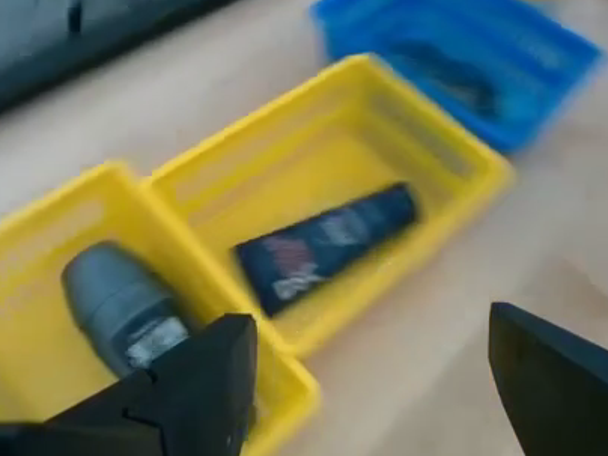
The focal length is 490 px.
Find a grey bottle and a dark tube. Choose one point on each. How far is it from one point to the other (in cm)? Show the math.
Grey bottle: pixel (125, 309), depth: about 20.5 cm
Dark tube: pixel (324, 246), depth: about 25.6 cm
Difference across the image: about 8.8 cm
Depth difference = 25.6 - 20.5 = 5.1 cm
Total distance = sqrt(difference across the image^2 + depth difference^2) = sqrt(8.8^2 + 5.1^2) = 10.2 cm
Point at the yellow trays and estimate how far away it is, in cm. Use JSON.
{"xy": [336, 185], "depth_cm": 29.0}
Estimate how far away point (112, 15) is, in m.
0.347
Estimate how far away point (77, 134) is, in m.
0.303
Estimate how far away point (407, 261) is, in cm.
21.8
